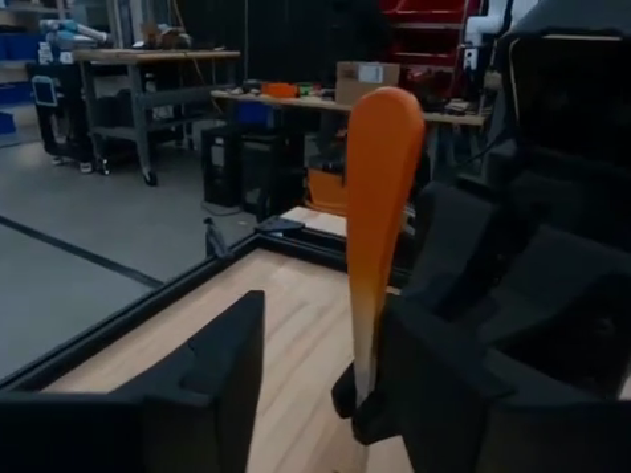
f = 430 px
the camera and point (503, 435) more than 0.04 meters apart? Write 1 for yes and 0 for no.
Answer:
1
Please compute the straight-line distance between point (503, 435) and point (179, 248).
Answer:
It's about 2.57 meters.
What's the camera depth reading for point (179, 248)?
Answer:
Approximately 2.49 meters.
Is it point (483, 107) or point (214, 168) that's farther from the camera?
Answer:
Point (214, 168) is deeper.
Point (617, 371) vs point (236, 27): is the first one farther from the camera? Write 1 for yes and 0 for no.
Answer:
0
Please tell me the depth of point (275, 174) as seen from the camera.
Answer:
Point (275, 174) sits about 2.88 meters away.
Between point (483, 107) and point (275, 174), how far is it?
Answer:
The distance is about 1.33 meters.
